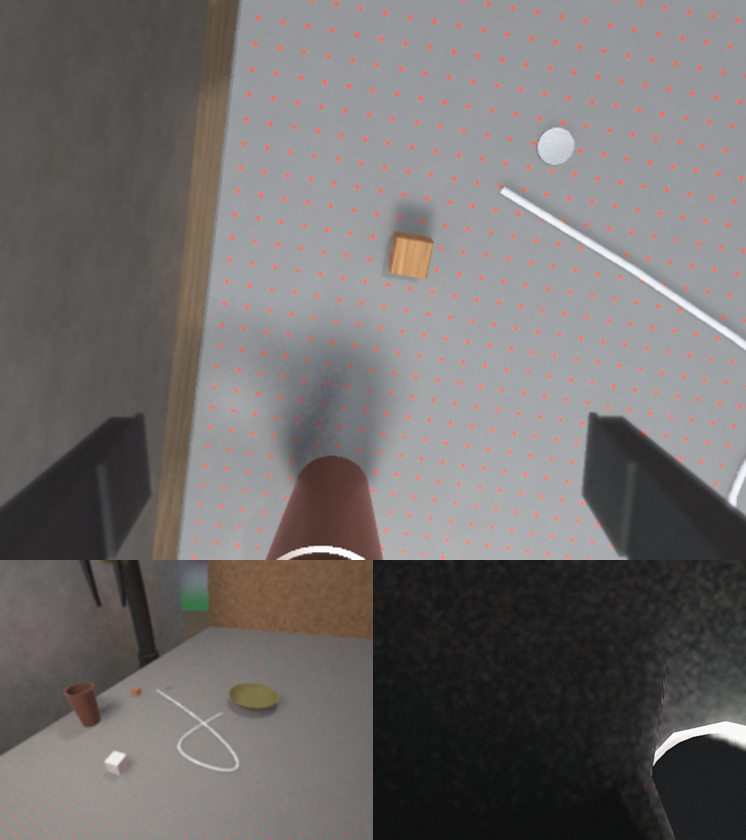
the coin at 555,147 observed depth	12.9 inches
distance to pixel 531,537 minus distance to pixel 705,98	2.2 inches
more distant: the cup at 328,515 or pixel 709,434	pixel 709,434
the block at 411,255 depth (from camera)	12.7 inches
pixel 336,375 distance to camera	14.1 inches
pixel 659,383 distance to camera	14.2 inches
